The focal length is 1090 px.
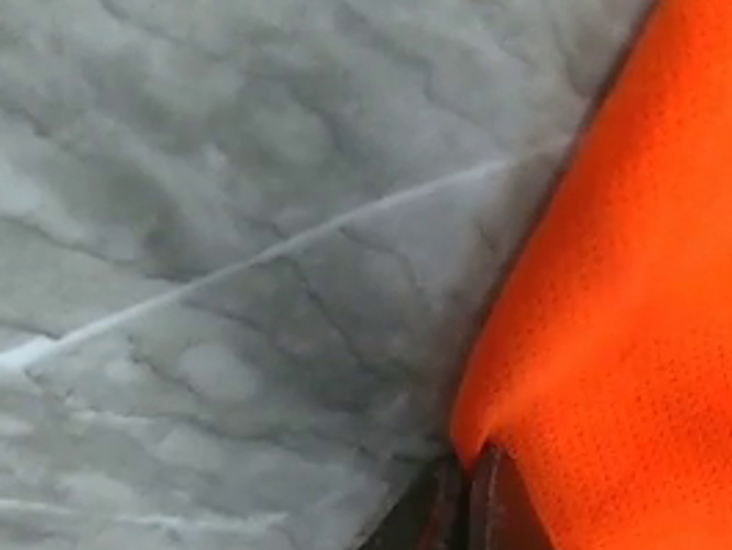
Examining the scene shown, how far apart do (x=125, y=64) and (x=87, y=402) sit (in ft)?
0.134

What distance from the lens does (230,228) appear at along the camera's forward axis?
12.1cm

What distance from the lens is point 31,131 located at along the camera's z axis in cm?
11.0

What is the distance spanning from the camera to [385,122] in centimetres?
11.9

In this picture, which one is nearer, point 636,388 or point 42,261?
point 42,261

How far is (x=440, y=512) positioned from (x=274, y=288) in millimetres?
32

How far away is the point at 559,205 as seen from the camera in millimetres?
129

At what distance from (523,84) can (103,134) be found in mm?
44

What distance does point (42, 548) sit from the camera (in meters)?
0.138

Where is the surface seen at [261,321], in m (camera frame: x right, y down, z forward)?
(-0.012, 0.006, 0.128)

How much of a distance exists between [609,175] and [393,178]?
0.083 feet

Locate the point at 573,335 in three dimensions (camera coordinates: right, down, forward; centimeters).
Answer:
(2.6, 0.8, 13.4)

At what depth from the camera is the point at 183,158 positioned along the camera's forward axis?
0.115 m

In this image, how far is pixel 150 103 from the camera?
4.39 inches

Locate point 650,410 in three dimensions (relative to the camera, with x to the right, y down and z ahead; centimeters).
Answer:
(3.9, 1.9, 14.5)

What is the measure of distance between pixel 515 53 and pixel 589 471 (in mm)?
61

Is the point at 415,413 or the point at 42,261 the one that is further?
the point at 415,413

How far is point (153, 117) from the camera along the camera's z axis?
11.3cm

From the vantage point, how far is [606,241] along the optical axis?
0.418ft

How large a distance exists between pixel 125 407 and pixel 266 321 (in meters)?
0.019

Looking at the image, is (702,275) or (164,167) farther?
(702,275)
